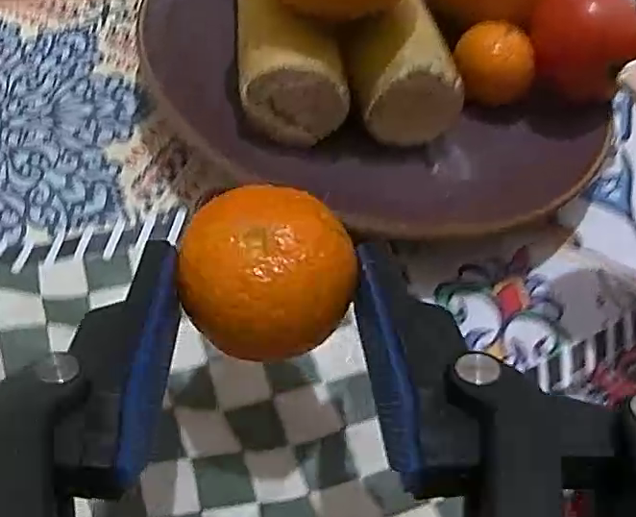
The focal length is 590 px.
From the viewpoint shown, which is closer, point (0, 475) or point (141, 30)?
point (0, 475)

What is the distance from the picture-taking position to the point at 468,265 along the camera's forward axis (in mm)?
196

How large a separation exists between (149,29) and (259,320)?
141mm

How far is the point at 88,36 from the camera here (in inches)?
8.98

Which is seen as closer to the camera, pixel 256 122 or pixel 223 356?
pixel 223 356

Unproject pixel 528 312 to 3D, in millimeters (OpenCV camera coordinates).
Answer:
(70, 21, 189)

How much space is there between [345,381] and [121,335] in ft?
0.30

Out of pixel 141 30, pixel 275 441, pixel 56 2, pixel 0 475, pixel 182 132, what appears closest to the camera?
pixel 0 475

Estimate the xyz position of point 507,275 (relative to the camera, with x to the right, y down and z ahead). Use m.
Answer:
(0.064, 0.008, 0.196)

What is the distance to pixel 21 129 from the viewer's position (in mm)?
198

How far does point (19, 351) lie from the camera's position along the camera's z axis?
5.85 inches

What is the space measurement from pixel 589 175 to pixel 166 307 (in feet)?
0.51

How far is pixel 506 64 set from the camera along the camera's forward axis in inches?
8.14

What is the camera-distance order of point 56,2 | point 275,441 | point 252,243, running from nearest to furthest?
point 252,243, point 275,441, point 56,2

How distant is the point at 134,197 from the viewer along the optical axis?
191mm

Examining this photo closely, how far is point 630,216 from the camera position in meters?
0.22

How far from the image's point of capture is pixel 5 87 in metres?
0.21

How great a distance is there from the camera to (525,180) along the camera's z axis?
19.7cm

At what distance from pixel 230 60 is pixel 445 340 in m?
0.16

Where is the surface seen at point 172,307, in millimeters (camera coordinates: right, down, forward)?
(-26, 9, 106)

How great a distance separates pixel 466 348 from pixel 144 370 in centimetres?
4.9

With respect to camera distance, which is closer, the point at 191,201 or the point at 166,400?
the point at 166,400
